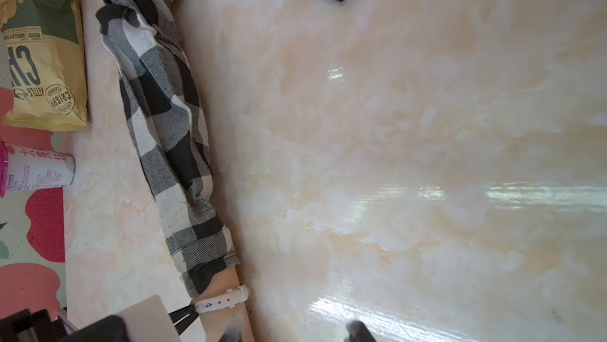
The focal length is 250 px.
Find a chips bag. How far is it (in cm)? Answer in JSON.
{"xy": [36, 6], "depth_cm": 39.3}
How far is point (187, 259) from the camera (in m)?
0.219
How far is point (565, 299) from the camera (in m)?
0.129
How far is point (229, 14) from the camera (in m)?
0.247
